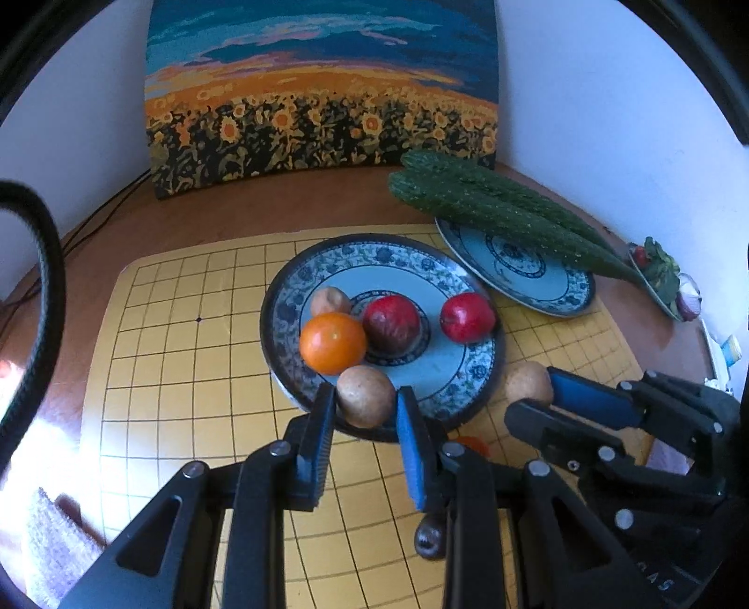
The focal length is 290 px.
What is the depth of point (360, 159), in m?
0.32
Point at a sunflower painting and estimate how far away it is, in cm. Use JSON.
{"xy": [253, 87], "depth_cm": 22.2}
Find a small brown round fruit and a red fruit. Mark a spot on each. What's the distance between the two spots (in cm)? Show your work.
Small brown round fruit: pixel (365, 392), depth ≈ 10.8 cm
Red fruit: pixel (466, 318), depth ≈ 15.0 cm
Difference across the image ≈ 6.3 cm
Depth difference = 15.0 − 10.8 = 4.2 cm
Straight-line distance = √(difference across the image² + depth difference²) = √(6.3² + 4.2²) = 7.6 cm
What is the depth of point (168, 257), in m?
0.19
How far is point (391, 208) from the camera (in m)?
0.27
